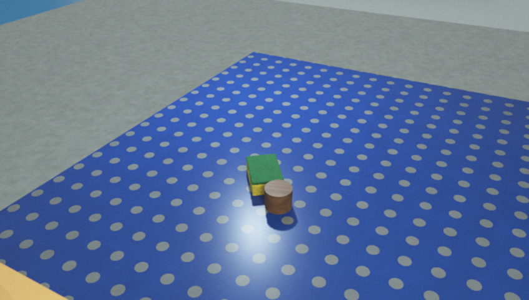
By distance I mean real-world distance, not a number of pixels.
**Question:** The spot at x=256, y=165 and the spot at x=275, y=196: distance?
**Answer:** 110 millimetres

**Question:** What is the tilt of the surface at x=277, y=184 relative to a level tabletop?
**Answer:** 0 degrees

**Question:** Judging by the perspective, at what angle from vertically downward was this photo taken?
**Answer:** 58 degrees

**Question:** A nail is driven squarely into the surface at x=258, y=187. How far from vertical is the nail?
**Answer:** 89 degrees

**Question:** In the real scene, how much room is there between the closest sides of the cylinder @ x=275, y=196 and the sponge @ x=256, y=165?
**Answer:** 8 millimetres

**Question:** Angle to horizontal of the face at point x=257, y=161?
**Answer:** 0 degrees

